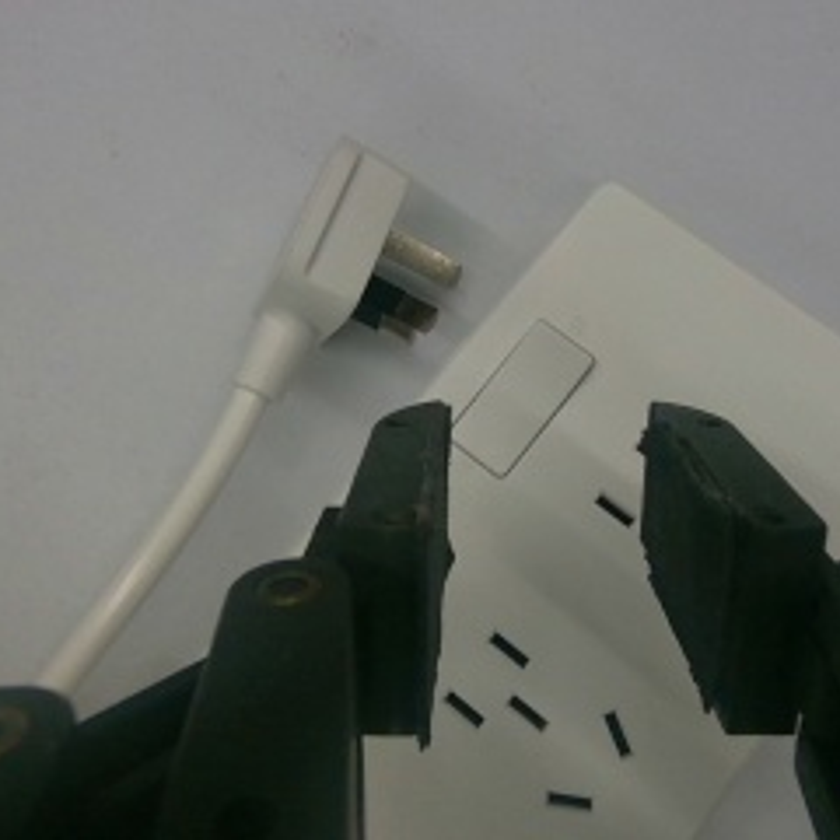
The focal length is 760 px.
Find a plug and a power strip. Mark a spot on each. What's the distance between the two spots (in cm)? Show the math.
Plug: pixel (344, 260), depth ≈ 14.3 cm
Power strip: pixel (582, 750), depth ≈ 12.9 cm
Difference across the image ≈ 9.6 cm
Depth difference = 14.3 − 12.9 = 1.4 cm
Straight-line distance = √(difference across the image² + depth difference²) = √(9.6² + 1.4²) = 9.7 cm
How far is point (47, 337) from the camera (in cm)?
17.6
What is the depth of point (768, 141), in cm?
18.2
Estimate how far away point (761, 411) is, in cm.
14.1
